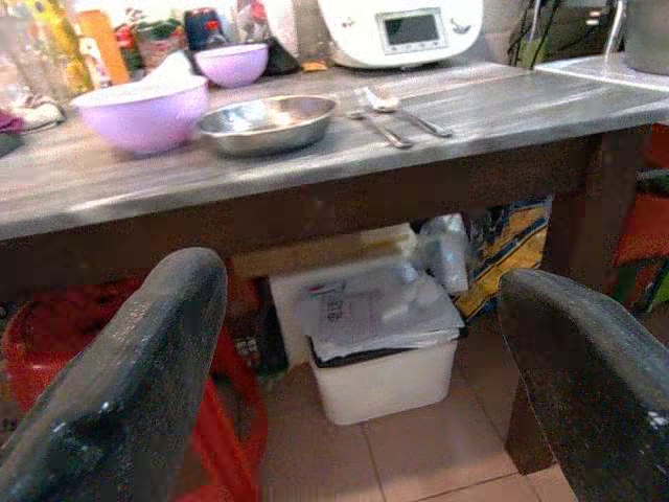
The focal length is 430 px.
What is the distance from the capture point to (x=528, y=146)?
449mm

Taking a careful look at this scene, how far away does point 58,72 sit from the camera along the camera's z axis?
2.669 ft

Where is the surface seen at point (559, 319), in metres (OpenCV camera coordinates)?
(0.041, 0.013, 0.077)

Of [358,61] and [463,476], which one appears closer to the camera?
[358,61]

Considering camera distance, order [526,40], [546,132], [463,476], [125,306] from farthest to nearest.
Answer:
[526,40] > [463,476] > [546,132] > [125,306]

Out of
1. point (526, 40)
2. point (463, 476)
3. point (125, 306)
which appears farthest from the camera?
point (526, 40)

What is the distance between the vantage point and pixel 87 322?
65.9 cm

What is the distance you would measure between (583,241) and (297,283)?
0.625 m

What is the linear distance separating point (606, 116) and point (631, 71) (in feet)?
0.879

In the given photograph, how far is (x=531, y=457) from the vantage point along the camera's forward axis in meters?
0.823

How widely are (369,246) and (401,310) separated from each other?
8.47 inches

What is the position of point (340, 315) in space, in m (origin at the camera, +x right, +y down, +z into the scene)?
(0.005, 0.136, 0.901)

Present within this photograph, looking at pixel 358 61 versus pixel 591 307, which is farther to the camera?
pixel 358 61

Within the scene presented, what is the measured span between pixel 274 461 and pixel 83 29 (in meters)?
0.914

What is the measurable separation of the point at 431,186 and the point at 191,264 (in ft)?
1.305

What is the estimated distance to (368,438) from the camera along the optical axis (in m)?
0.948

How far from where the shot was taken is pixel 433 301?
90.9 centimetres

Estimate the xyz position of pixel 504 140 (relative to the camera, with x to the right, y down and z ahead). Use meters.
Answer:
(0.164, -0.108, 0.417)

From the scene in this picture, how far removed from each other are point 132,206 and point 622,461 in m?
0.398

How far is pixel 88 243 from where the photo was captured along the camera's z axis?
41.6 cm

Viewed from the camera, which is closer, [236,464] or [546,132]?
[546,132]

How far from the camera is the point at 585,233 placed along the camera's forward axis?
0.536m

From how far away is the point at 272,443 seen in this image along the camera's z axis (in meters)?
0.960
